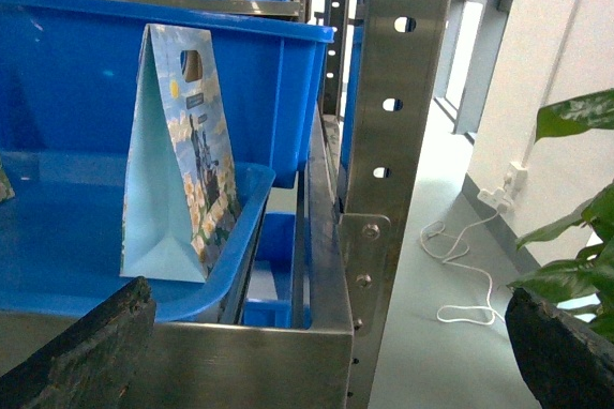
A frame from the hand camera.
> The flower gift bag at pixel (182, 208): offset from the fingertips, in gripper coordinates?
8.0 cm left / 6.9 cm down / 14.5 cm forward
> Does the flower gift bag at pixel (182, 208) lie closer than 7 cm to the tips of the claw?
no
